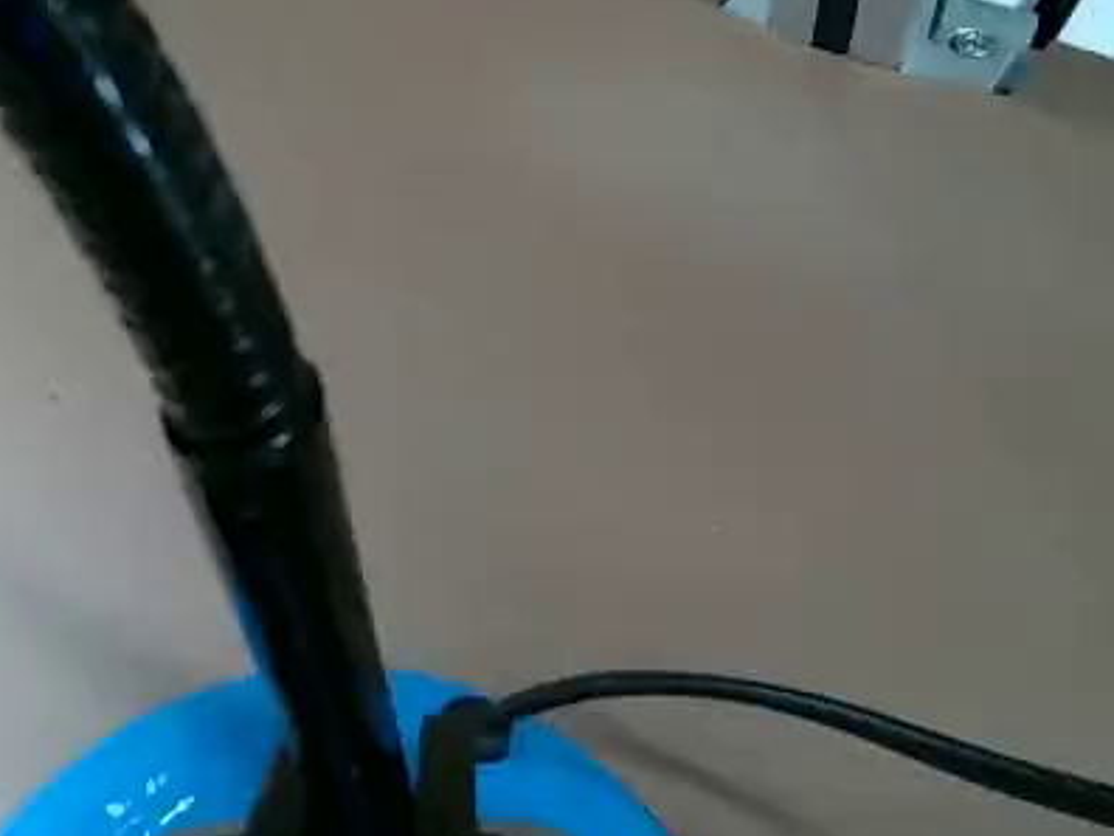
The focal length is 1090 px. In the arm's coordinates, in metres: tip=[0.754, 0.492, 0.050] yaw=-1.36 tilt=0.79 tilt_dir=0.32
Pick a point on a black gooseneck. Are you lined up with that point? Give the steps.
Black gooseneck: pixel (119, 206)
Going straight down, the gripper lands at: (385, 763)
Error right in the image ≈ 0.003 m
Error up in the image ≈ -0.008 m (measured in the arm's xy plane; from this camera angle, the point appears above the landing spot)
Image right, in the arm's axes = (cos(yaw), sin(yaw)) = (cos(-1.36), sin(-1.36)) = (0.209, -0.978)
Image up, in the arm's axes = (-sin(yaw), cos(yaw)) = (0.978, 0.209)
Move = error right × image right + error up × image up = 0.003 × (0.209, -0.978) + (-0.008) × (0.978, 0.209) = (-0.007, -0.005) m
Goal = tip + move = (0.754, 0.492) + (-0.007, -0.005) = (0.747, 0.487) m
Length of the move = √((-0.007)² + (-0.005)²) = 0.009 m
Lined up (within 0.02 m)? 0.009 < 0.02, so yes
